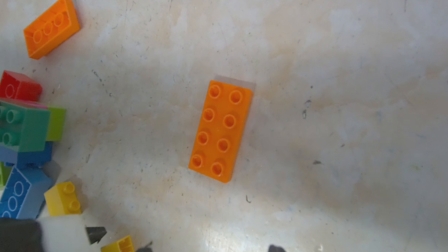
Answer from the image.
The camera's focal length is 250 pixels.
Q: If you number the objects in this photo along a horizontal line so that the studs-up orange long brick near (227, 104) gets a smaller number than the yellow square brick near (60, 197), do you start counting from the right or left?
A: right
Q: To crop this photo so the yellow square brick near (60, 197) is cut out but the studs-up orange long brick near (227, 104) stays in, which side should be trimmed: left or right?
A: left
